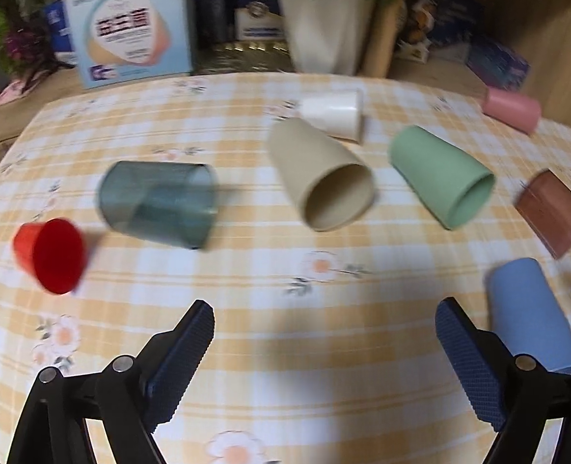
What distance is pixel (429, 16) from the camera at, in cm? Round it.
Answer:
~50 cm
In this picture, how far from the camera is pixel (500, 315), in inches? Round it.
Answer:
~7 in
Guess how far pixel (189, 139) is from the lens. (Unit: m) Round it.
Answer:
~0.35 m
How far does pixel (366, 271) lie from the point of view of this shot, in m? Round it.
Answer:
~0.25 m
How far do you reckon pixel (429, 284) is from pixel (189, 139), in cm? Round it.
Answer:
~31 cm
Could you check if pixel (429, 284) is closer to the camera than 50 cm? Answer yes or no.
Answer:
yes
